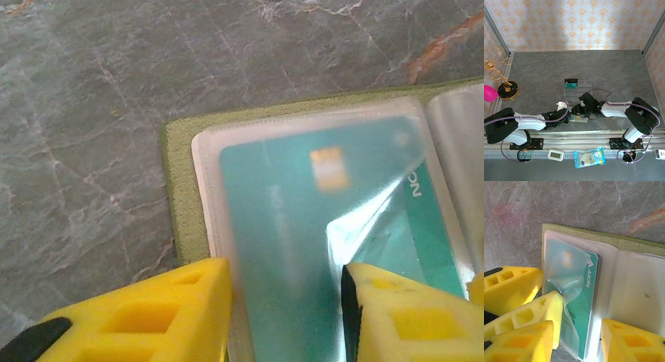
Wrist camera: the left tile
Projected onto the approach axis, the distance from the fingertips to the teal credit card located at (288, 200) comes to 14 mm.
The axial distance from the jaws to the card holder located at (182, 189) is 16 mm.
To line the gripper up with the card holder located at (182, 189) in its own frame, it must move 16 mm up.
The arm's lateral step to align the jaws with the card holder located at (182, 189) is 27 mm left.
